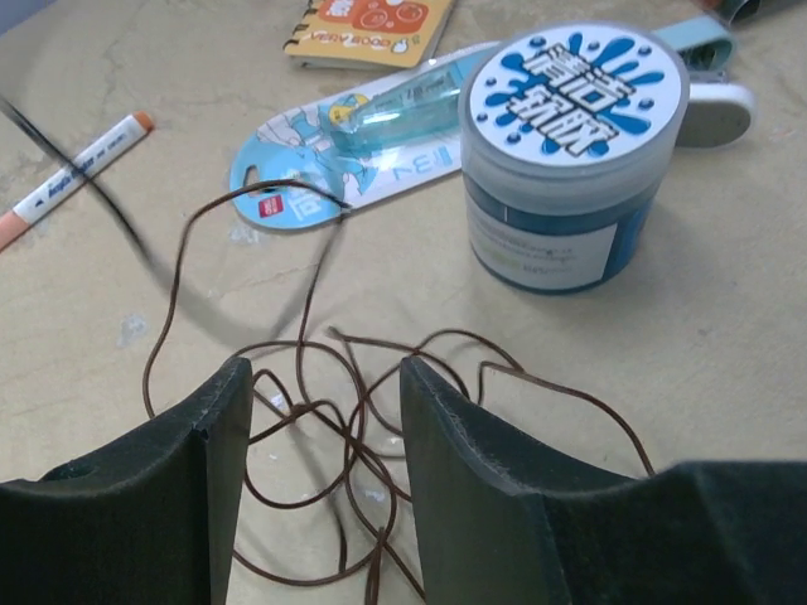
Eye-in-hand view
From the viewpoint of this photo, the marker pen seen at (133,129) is 12.4 inches away.
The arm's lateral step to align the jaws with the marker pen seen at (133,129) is 4.4 inches left.
